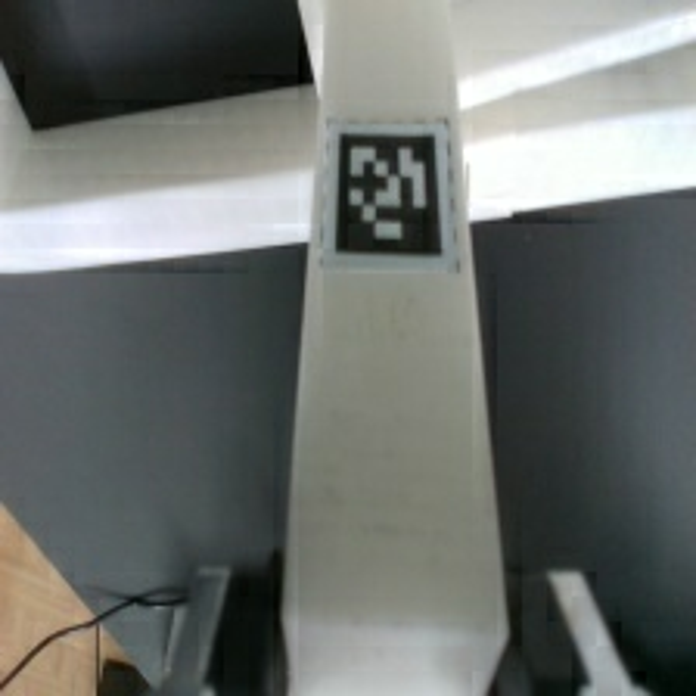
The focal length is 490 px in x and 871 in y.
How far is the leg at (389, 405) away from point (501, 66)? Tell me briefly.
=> About 11.3 cm apart.
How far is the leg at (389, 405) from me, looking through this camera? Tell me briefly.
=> The leg at (389, 405) sits about 7.5 cm away.
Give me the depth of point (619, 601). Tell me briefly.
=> Looks like 39.4 cm.
